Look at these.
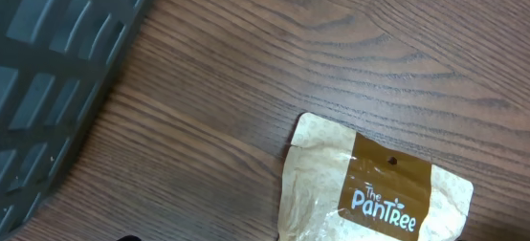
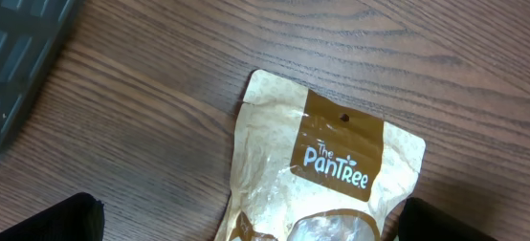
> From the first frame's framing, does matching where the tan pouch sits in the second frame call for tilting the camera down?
yes
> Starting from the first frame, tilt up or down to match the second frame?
down
